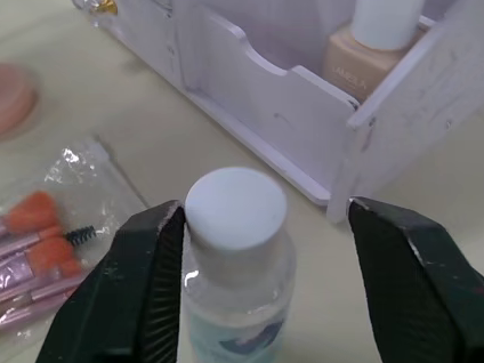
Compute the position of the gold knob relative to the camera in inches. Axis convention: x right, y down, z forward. (-3.0, -4.1, 11.0)
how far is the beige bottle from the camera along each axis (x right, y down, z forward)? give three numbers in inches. (2.1, -1.9, 6.9)
